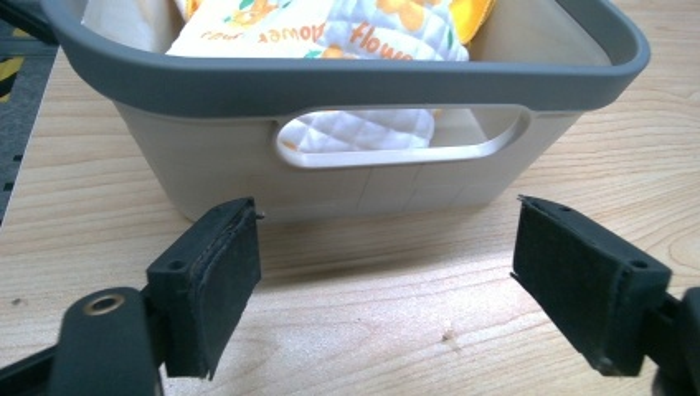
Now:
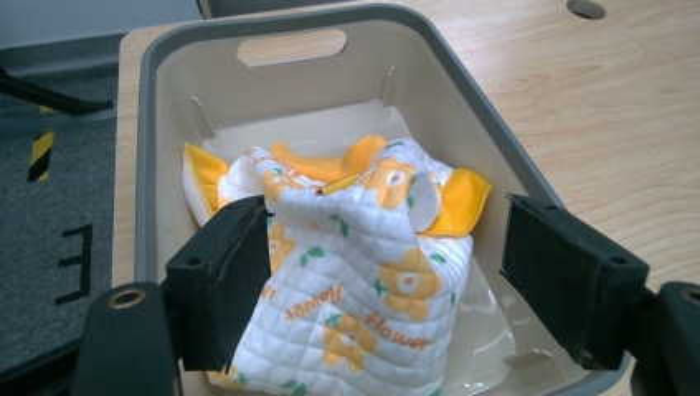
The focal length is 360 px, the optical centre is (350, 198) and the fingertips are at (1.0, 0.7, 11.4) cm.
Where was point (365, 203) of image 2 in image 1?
out of view
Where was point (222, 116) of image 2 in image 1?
out of view
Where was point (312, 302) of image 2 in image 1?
[291, 33]
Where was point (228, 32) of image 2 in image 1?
out of view
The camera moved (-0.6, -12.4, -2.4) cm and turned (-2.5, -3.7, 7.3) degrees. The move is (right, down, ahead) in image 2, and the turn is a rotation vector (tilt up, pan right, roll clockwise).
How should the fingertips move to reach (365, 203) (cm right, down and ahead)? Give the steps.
Same point in image 1: out of view, so can't triangulate
Estimated depth ≈ 15.4 cm
Right of the camera = (x - centre x) · depth / focal length = (365 - 350) · 15.4 / 360 = 0.6 cm
Down from the camera = (y - centre y) · depth / focal length = (203 - 198) · 15.4 / 360 = 0.2 cm
Offset = (right, down, depth) - fingertips = (0.6, 0.2, 15.4) - (1.0, 0.7, 11.4) = (-0.4, -0.5, 4.0) cm
Between the fingers? no
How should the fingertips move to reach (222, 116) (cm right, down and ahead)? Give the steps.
Same point in image 1: out of view, so can't triangulate
Estimated depth ≈ 29.5 cm
Right of the camera = (x - centre x) · depth / focal length = (222 - 350) · 29.5 / 360 = -10.5 cm
Down from the camera = (y - centre y) · depth / focal length = (116 - 198) · 29.5 / 360 = -6.7 cm
Offset = (right, down, depth) - fingertips = (-10.5, -6.7, 29.5) - (1.0, 0.7, 11.4) = (-11.5, -7.4, 18.1) cm
Between the fingers? no
